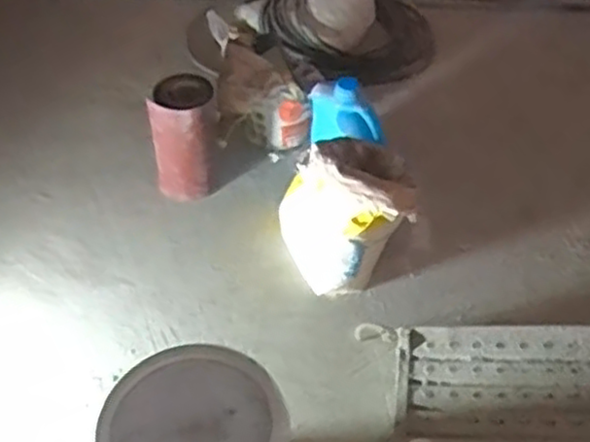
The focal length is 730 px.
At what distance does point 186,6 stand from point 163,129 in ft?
2.971

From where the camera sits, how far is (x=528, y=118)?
7.566 feet

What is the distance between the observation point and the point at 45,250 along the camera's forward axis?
185.5 centimetres

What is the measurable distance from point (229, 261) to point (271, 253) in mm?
102

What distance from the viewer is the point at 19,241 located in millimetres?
1867

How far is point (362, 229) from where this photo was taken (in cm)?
169.8

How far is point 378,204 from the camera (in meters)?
1.668

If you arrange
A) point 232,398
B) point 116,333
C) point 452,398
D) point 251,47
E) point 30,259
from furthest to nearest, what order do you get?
1. point 251,47
2. point 30,259
3. point 116,333
4. point 452,398
5. point 232,398

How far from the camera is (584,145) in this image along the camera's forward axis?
2.207m

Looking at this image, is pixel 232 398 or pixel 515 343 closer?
pixel 232 398

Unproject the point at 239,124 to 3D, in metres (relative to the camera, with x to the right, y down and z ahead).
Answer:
(-0.147, -0.258, 1.980)

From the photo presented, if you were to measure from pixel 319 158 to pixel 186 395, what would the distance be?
2.215 ft

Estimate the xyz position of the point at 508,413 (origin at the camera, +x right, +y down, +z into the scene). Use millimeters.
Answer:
(431, 389, 1461)

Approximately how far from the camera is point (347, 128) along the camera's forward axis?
1910 mm

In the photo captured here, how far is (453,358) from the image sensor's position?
1.571 meters

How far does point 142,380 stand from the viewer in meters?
1.265

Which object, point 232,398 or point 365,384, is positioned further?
point 365,384

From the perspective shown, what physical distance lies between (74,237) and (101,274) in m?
0.130

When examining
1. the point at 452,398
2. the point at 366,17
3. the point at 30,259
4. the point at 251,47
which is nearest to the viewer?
the point at 452,398

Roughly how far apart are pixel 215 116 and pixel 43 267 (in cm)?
56.0

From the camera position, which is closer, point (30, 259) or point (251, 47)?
point (30, 259)

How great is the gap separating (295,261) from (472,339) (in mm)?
457

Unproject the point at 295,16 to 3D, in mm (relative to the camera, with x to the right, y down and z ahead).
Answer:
(1, -733, 2628)
